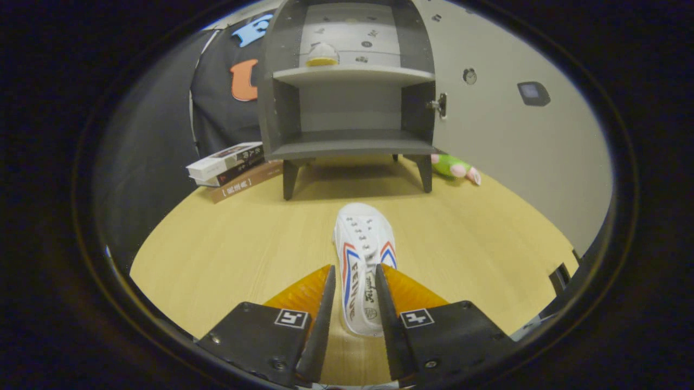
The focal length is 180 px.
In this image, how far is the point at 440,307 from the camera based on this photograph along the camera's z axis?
0.060 m

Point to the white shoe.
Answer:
(364, 265)

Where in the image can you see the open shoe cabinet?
(349, 92)

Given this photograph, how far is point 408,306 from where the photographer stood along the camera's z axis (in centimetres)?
7.2

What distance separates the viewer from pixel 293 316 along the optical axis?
2.28 inches
